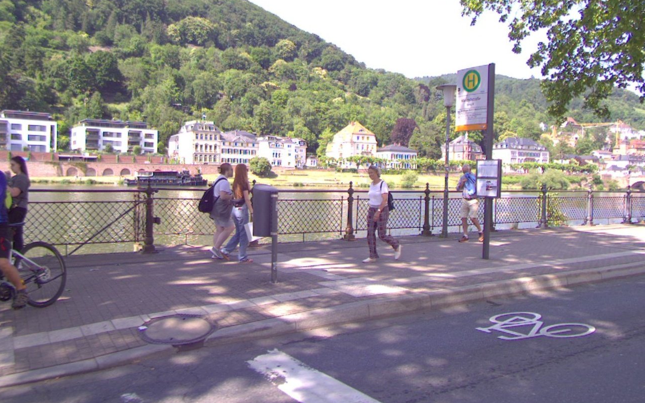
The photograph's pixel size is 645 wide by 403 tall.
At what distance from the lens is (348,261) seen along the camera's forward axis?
858cm

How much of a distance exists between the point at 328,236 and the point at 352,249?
2.10 meters

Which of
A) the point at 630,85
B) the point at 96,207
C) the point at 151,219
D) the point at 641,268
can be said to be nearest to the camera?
the point at 96,207

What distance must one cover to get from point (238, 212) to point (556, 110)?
19.2 m

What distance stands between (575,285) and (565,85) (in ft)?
52.6

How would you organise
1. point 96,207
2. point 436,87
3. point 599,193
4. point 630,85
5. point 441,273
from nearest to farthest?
point 441,273 → point 96,207 → point 436,87 → point 599,193 → point 630,85

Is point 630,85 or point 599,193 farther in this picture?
point 630,85

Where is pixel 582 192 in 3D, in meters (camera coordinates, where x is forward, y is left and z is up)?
(17.13, -8.55, 0.31)

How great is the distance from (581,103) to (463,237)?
1216cm

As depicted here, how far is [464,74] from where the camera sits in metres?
9.60

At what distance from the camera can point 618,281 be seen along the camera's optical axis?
27.9 feet

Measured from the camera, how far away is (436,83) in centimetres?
1239

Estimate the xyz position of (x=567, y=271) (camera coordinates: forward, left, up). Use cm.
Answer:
(826, -387, -106)

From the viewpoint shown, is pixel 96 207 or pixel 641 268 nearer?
pixel 96 207

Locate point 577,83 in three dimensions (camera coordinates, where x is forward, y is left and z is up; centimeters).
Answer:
(2234, -1102, 495)

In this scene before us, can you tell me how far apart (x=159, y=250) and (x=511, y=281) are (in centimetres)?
587

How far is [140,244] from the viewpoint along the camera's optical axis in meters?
8.89

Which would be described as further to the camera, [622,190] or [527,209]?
[622,190]

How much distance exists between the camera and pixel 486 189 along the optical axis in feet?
30.4

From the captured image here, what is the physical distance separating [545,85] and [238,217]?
17946mm

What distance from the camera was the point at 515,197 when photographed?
1510 centimetres

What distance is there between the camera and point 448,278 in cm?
724

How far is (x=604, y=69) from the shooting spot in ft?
58.3
